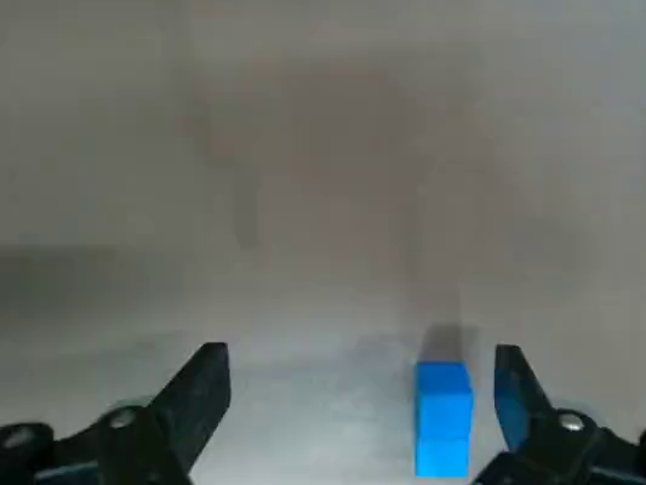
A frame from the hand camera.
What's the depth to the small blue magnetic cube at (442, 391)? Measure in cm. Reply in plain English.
About 16.8 centimeters.
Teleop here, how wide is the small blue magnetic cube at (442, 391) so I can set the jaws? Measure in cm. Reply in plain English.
Probably around 2.0 centimeters.
